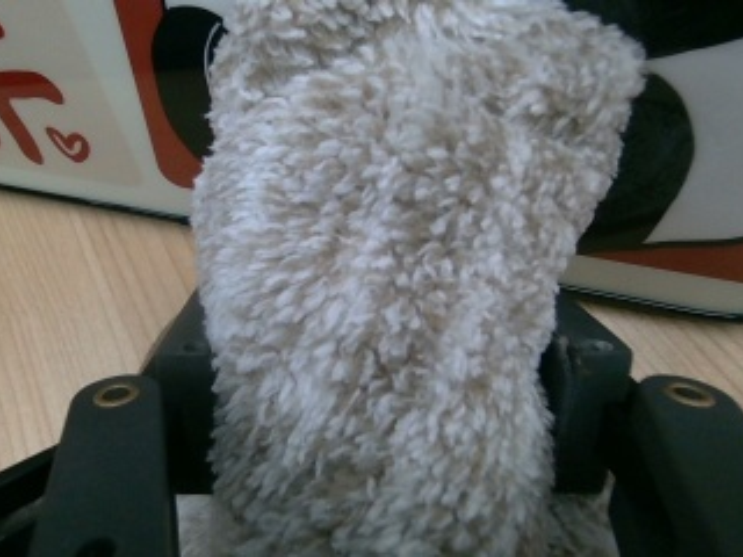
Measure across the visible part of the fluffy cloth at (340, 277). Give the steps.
True span ≈ 5.3 cm
Edges: (200, 277), (558, 277)
Span in pixels = 558 - 200 = 358 px
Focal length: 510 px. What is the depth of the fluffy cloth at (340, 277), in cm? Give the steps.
Depth = focal length · true span / span in pixels = 510 · 5.3 / 358 = 7.6 cm
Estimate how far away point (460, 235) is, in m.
0.07
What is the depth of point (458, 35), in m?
0.07
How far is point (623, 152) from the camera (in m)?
0.09
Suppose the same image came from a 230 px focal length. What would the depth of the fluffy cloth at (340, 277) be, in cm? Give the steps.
Depth = focal length · true span / span in pixels = 230 · 5.3 / 358 = 3.4 cm
